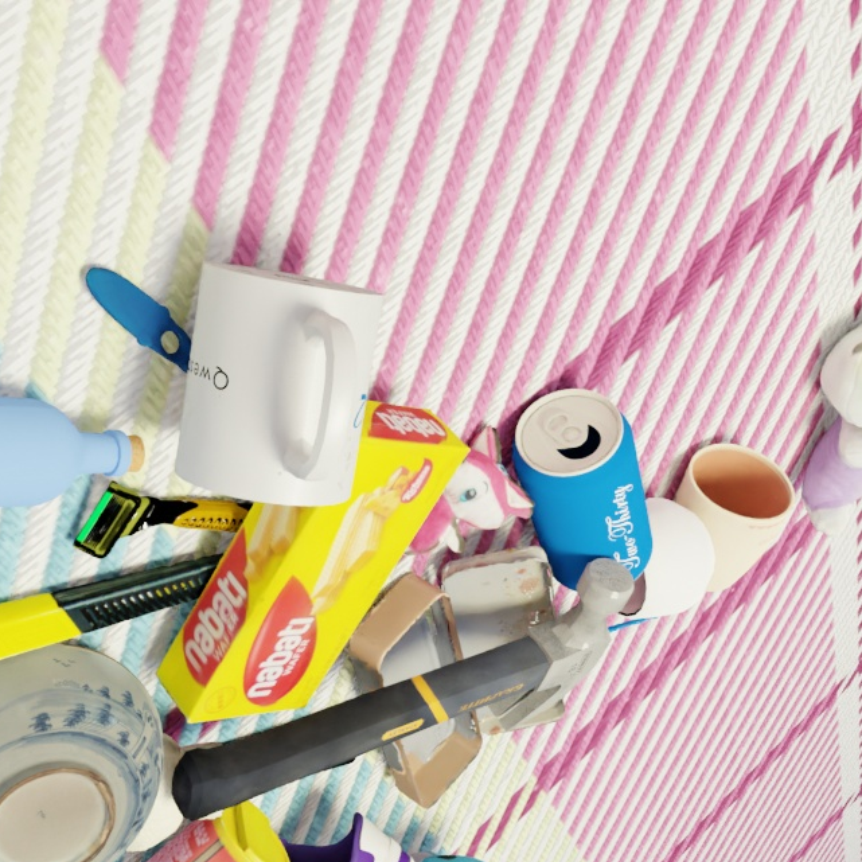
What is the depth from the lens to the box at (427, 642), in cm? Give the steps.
Edges: (544, 552), (385, 766)
True span across the line of sight ≈ 19.1 cm
Apparent span = √((544 − 385)² + (766 − 552)²) = 267 px
Focal length ≈ 1230 px
Distance from the camera = focal length × true span ÷ apparent span = 1230 × 19.1 ÷ 267 = 88.0 cm
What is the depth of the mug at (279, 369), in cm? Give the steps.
Edges: (291, 274), (254, 502)
True span across the line of sight ≈ 10.4 cm
Apparent span = √((291 − 254)² + (502 − 274)²) = 231 px
Distance from the camera = focal length × true span ÷ apparent span = 1230 × 10.4 ÷ 231 = 55.4 cm
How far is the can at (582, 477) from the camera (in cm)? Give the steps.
Edges: (537, 398), (576, 587)
True span across the line of sight ≈ 13.0 cm
Apparent span = √((576 − 537)² + (587 − 398)²) = 193 px
Distance from the camera = focal length × true span ÷ apparent span = 1230 × 13.0 ÷ 193 = 82.8 cm
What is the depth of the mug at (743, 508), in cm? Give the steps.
Edges: (699, 448), (745, 574)
True span across the line of sight ≈ 10.8 cm
Apparent span = √((745 − 699)² + (574 − 448)²) = 134 px
Distance from the camera = focal length × true span ÷ apparent span = 1230 × 10.8 ÷ 134 = 99.1 cm
